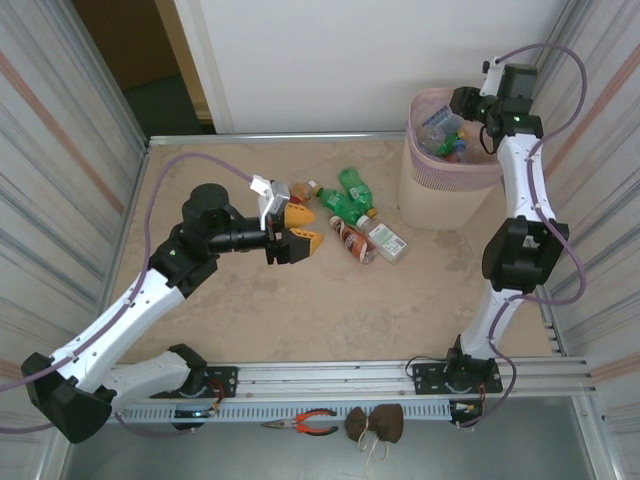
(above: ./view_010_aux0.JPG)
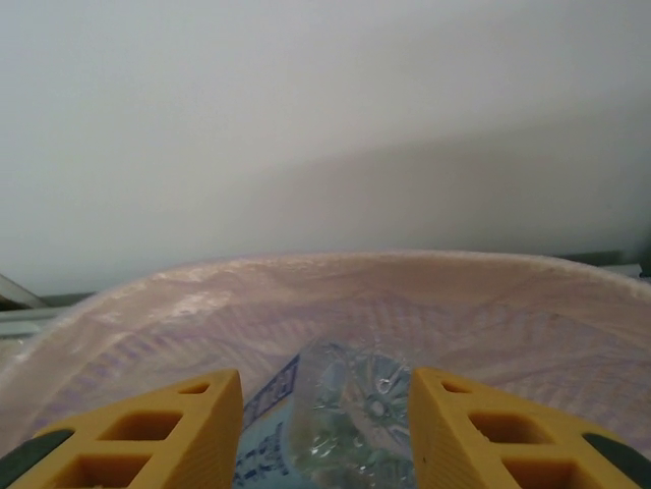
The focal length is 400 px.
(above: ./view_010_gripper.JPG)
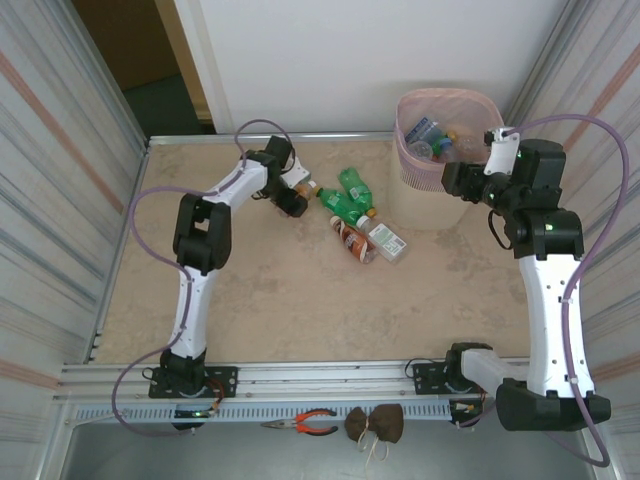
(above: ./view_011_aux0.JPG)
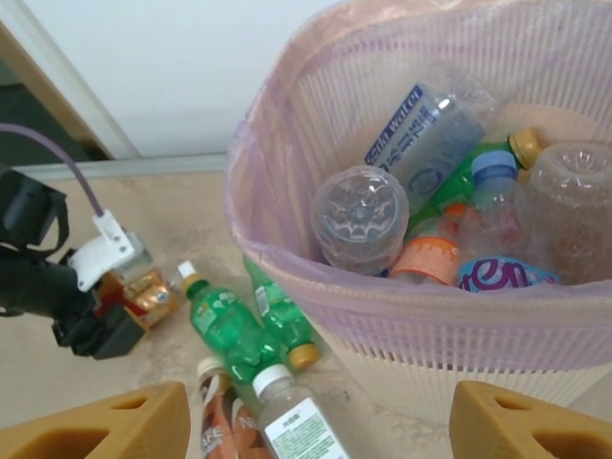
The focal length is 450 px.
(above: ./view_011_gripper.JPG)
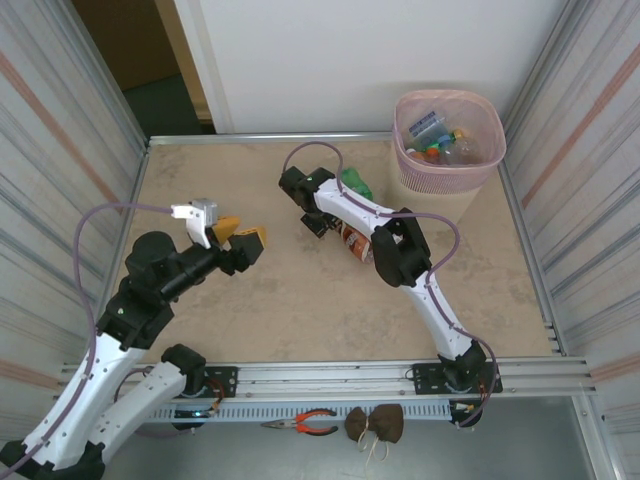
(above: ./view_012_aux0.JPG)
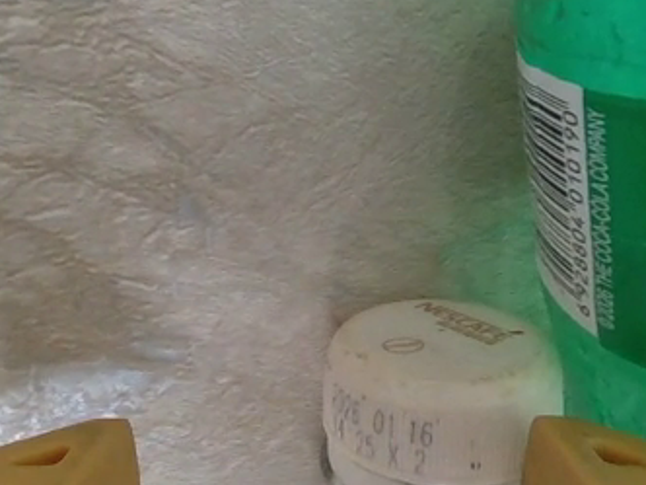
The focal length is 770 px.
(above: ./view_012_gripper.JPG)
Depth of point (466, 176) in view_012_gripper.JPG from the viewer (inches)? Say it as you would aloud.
five inches
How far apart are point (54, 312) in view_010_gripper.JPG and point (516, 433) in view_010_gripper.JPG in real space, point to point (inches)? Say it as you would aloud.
twenty-seven inches
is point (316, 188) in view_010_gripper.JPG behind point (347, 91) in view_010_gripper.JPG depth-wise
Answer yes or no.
yes
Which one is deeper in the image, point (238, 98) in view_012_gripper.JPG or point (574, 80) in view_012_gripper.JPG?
point (238, 98) in view_012_gripper.JPG
